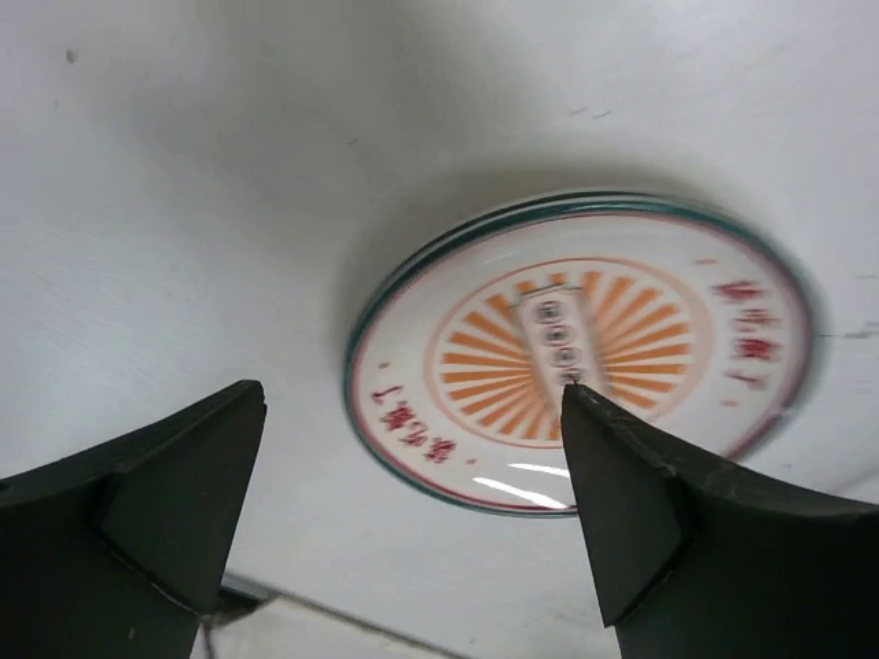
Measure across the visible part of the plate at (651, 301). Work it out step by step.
Real size ≈ 21.9 cm
Edge pixels: (352, 420), (799, 276)
Apparent size = √((799 − 352)² + (420 − 276)²) = 470 px
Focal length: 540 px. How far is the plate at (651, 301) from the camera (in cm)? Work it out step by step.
Depth = focal length × real size ÷ apparent size = 540 × 21.9 ÷ 470 = 25.2 cm
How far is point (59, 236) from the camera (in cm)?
22.3
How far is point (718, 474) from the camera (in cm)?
8.2
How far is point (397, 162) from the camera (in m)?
0.200
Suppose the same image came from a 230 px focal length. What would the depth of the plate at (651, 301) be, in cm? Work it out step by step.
Depth = focal length × real size ÷ apparent size = 230 × 21.9 ÷ 470 = 10.7 cm
